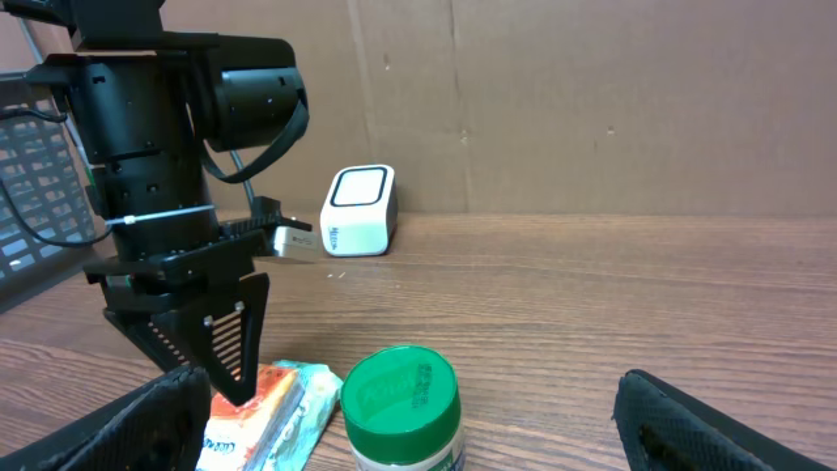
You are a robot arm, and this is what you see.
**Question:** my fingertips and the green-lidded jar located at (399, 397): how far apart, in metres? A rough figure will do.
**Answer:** It's 0.14 metres.

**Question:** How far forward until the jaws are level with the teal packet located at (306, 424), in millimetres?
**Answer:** 141 millimetres or so.

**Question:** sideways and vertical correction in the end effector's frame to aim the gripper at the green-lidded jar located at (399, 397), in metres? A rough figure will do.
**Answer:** Go 0.01 metres to the left and 0.10 metres down.

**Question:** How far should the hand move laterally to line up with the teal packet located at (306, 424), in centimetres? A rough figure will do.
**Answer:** Close to 8 centimetres to the left.

